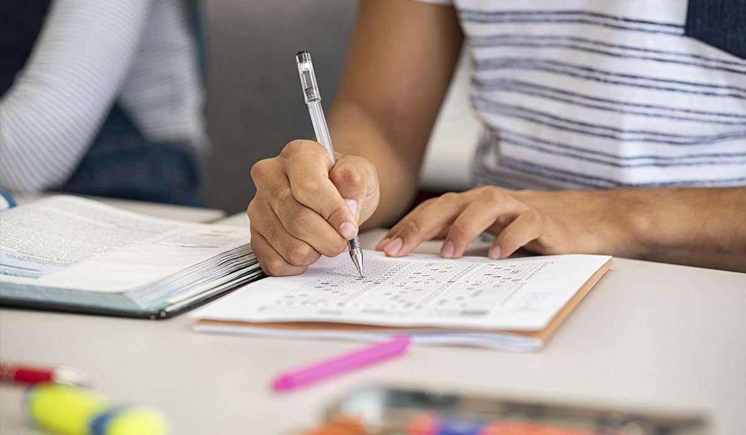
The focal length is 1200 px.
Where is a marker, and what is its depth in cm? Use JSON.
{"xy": [340, 364], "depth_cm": 56.6}
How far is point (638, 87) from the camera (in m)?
0.894
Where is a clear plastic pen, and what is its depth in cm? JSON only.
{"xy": [322, 127], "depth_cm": 73.4}
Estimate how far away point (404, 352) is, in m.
0.590
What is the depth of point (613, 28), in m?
0.896
